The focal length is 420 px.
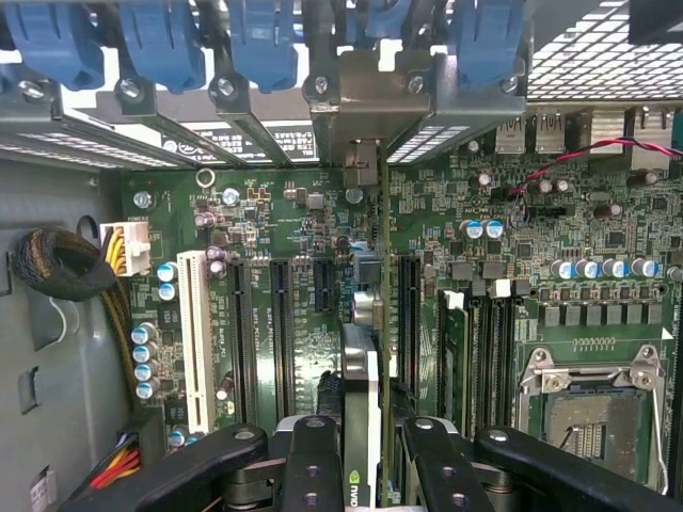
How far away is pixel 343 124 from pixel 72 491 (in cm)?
17.9

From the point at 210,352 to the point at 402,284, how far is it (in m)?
0.099

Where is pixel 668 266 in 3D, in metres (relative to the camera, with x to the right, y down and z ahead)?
(0.164, 0.003, 0.208)

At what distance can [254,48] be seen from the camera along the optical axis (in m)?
0.076

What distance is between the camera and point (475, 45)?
0.251ft

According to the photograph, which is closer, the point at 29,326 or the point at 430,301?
the point at 29,326

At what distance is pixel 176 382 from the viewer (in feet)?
0.682

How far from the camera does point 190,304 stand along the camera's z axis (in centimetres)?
19.3

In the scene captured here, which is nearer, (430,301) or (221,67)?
(221,67)

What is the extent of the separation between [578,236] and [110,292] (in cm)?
22.5

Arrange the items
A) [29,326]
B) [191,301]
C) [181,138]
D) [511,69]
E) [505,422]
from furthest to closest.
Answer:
1. [505,422]
2. [191,301]
3. [29,326]
4. [181,138]
5. [511,69]

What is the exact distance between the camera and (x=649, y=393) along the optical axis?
21.5 centimetres

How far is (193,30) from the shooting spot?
0.079m

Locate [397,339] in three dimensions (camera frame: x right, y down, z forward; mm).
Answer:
(28, 39, 207)

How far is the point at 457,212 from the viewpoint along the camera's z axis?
0.202 meters

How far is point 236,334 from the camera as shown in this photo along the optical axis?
0.206 meters

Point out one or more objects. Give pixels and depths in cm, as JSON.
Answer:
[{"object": "green-edged thin gpu card", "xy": [361, 427], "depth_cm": 13.6}]

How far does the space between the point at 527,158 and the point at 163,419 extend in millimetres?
217
